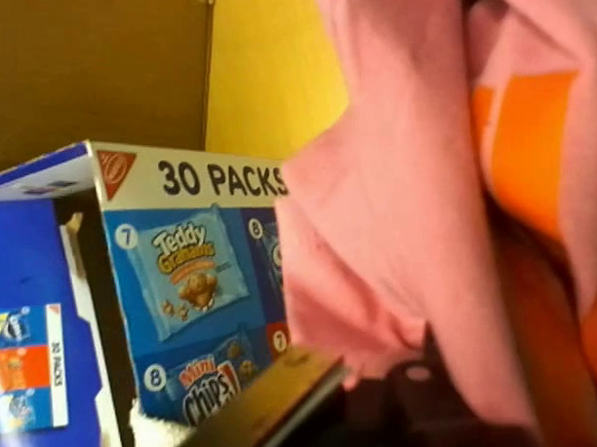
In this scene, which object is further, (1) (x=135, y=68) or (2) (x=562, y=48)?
(1) (x=135, y=68)

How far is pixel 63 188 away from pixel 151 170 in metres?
0.09

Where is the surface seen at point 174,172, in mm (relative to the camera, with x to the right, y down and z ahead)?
(-73, -30, 443)

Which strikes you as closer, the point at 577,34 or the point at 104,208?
the point at 577,34

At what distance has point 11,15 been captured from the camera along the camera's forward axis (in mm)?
501

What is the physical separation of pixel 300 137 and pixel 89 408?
0.27m

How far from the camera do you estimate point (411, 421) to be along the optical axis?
105mm

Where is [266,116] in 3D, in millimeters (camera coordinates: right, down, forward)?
(-26, -91, 623)

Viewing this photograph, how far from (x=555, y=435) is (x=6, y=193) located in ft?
1.44

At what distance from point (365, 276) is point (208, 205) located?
1.078ft

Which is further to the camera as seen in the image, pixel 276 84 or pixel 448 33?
pixel 276 84

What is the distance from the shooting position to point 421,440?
97 mm

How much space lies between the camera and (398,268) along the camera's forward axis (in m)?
0.13

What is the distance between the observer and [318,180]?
0.473 feet

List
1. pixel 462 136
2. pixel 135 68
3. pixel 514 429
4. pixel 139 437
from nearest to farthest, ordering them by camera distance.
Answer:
1. pixel 514 429
2. pixel 462 136
3. pixel 139 437
4. pixel 135 68

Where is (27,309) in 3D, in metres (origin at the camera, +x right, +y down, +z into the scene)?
(-0.177, 0.058, 0.493)

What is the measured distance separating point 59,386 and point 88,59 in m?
0.24

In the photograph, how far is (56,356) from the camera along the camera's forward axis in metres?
0.49

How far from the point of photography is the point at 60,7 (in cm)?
53.2

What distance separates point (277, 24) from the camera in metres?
0.61

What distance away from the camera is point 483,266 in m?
0.12

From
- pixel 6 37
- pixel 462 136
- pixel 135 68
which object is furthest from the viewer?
pixel 135 68

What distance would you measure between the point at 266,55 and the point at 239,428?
54.1cm
